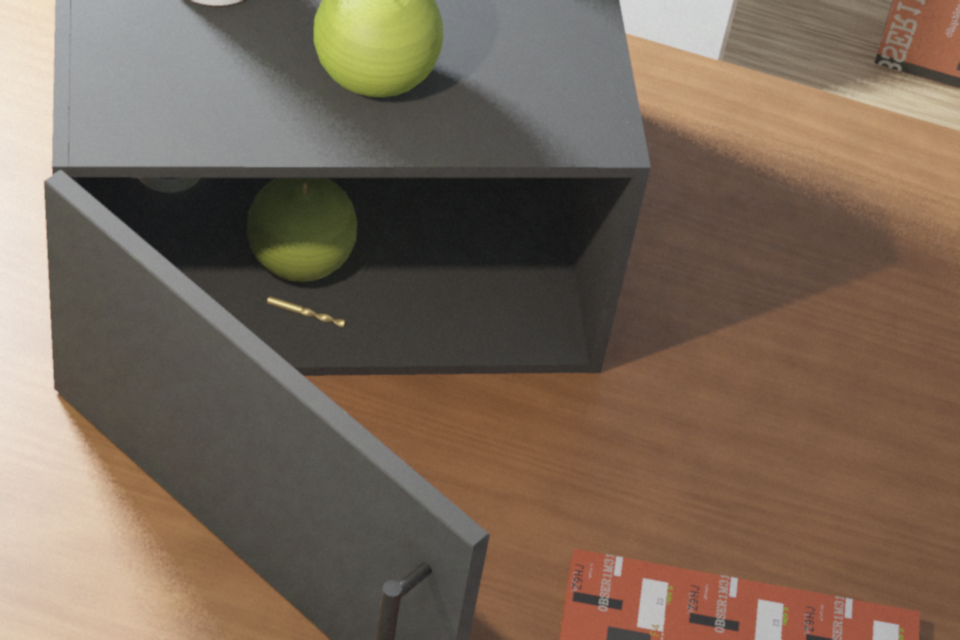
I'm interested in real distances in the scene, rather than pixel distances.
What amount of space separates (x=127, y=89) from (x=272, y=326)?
23.1 centimetres

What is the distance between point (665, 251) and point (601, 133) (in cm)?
24.9

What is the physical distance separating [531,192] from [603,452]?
0.761 feet

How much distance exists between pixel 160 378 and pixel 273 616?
0.568ft

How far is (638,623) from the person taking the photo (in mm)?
1566

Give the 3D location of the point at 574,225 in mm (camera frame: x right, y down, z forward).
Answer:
(69, -69, 1750)

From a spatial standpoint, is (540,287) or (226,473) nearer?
(226,473)

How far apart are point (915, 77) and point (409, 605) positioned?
1.544 m

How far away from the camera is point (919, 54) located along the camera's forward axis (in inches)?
109.49

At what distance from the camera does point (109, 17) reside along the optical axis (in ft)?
5.153

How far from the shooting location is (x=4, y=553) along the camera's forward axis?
1.562 m

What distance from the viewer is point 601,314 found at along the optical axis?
165.4 cm

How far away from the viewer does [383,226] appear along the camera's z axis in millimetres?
1758

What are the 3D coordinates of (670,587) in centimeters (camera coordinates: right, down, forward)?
(12.5, 17.6, 158.6)

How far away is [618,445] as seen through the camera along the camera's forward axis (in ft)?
5.478

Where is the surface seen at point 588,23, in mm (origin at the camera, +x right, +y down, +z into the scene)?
(73, -199, 1615)

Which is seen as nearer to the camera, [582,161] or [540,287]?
[582,161]

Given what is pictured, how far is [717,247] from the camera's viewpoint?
5.884 feet

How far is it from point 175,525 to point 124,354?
0.425ft

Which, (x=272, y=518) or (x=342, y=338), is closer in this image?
(x=272, y=518)

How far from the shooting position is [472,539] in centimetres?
134.8
